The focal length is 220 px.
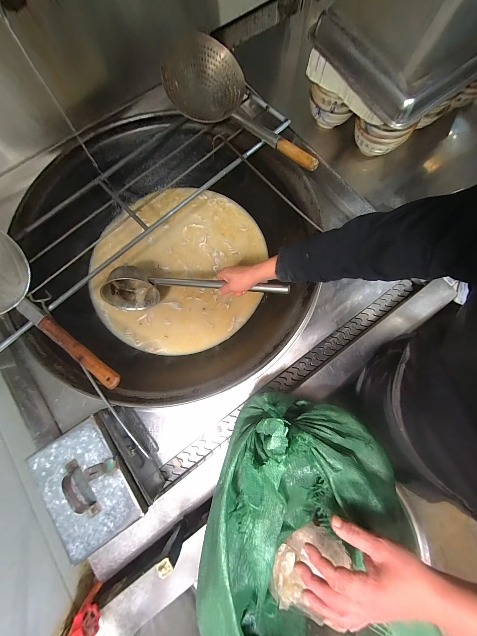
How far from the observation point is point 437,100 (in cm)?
54.1

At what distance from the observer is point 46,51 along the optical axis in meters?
0.66

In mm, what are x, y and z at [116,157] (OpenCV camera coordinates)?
(-460, -606, 843)

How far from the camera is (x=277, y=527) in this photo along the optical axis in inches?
15.80

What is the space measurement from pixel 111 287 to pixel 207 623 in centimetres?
80.6

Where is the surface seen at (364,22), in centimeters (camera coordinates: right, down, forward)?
(33.4, -78.4, 59.1)

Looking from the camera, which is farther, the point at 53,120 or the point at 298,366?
the point at 53,120

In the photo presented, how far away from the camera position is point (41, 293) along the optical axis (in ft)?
2.09

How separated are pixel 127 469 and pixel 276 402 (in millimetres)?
375

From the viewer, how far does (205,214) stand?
0.92m

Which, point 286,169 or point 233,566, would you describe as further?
point 286,169

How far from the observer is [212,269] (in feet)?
2.82

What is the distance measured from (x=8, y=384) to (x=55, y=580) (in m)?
0.49

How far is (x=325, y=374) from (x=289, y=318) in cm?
18.0

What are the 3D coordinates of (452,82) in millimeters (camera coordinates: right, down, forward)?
(497, -546, 519)

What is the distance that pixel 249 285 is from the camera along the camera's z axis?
0.55 m

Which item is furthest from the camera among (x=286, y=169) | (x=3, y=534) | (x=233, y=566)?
(x=286, y=169)

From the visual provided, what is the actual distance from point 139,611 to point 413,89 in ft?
4.41

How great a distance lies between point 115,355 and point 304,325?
619 millimetres

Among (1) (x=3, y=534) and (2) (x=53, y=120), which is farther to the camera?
(2) (x=53, y=120)

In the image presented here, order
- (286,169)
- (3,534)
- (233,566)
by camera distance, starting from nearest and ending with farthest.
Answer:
(233,566)
(3,534)
(286,169)

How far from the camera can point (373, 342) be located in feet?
2.02

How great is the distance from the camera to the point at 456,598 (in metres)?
0.26
